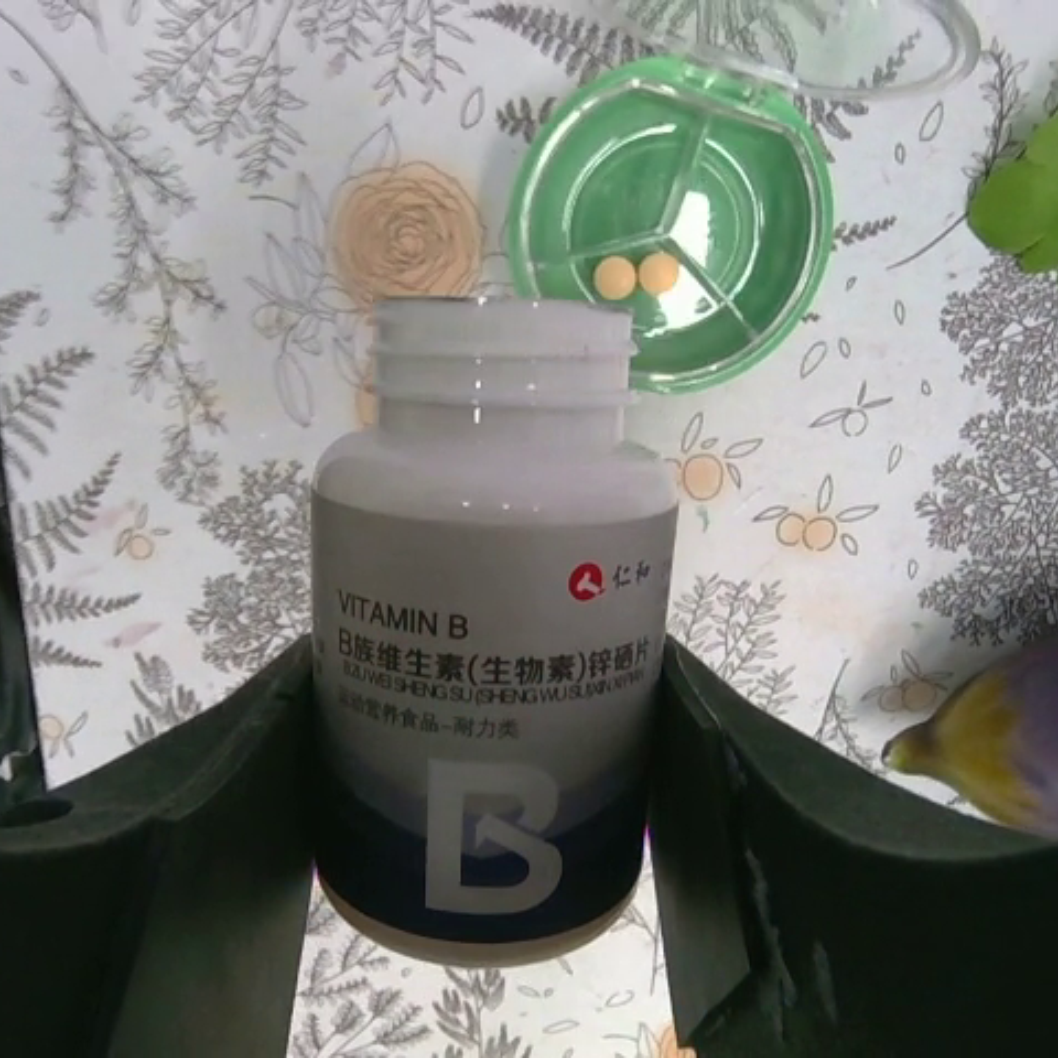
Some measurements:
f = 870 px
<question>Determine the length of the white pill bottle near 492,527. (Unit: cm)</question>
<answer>about 8.3 centimetres</answer>
